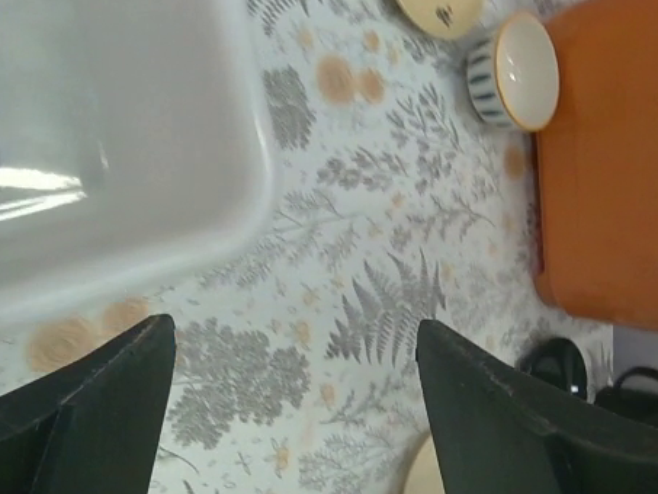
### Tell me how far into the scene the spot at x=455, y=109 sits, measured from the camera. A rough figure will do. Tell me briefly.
About 57 centimetres from the camera.

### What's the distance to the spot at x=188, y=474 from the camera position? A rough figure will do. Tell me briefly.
38 centimetres.

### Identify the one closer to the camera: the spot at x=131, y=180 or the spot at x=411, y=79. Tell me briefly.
It's the spot at x=131, y=180.

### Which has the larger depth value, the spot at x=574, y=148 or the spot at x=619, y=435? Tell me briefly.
The spot at x=574, y=148 is deeper.

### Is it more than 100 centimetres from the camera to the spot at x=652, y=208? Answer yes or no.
No.

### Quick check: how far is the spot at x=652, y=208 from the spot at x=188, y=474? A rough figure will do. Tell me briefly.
Around 46 centimetres, point to point.

